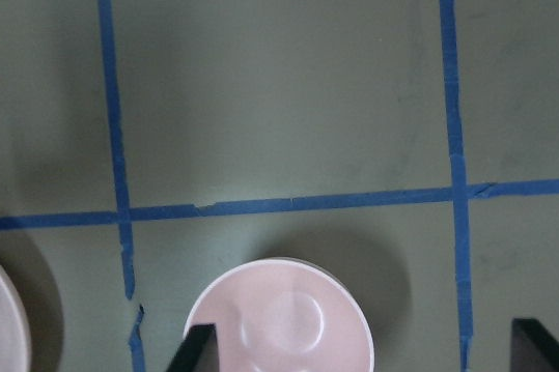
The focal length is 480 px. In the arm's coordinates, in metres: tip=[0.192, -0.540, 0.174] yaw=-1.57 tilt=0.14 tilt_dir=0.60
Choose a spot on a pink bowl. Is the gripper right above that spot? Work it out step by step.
Pink bowl: at (295, 338)
Where the gripper would land: (366, 243)
Error right in the image ≈ -0.052 m
Error up in the image ≈ -0.068 m
Image right, in the arm's axes = (cos(yaw), sin(yaw)) = (cos(-1.57), sin(-1.57)) = (0.001, -1.000)
Image up, in the arm's axes = (-sin(yaw), cos(yaw)) = (1.000, 0.001)
Move = error right × image right + error up × image up = -0.052 × (0.001, -1.000) + (-0.068) × (1.000, 0.001) = (-0.068, 0.052) m
Target = tip + move = (0.192, -0.540) + (-0.068, 0.052) = (0.124, -0.488) m
Length of the move = √((-0.068)² + 0.052²) = 0.086 m
Lined up (within 0.02 m)? 0.086 ≥ 0.02, so no
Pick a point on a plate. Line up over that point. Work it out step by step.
Plate: at (10, 338)
Where the gripper would land: (366, 243)
Error right in the image ≈ -0.270 m
Error up in the image ≈ -0.069 m
Image right, in the arm's axes = (cos(yaw), sin(yaw)) = (cos(-1.57), sin(-1.57)) = (0.001, -1.000)
Image up, in the arm's axes = (-sin(yaw), cos(yaw)) = (1.000, 0.001)
Move = error right × image right + error up × image up = -0.270 × (0.001, -1.000) + (-0.069) × (1.000, 0.001) = (-0.069, 0.270) m
Target = tip + move = (0.192, -0.540) + (-0.069, 0.270) = (0.123, -0.270) m
Length of the move = √((-0.069)² + 0.270²) = 0.279 m
Lined up before the move (within 0.02 m)? 0.279 ≥ 0.02, so no
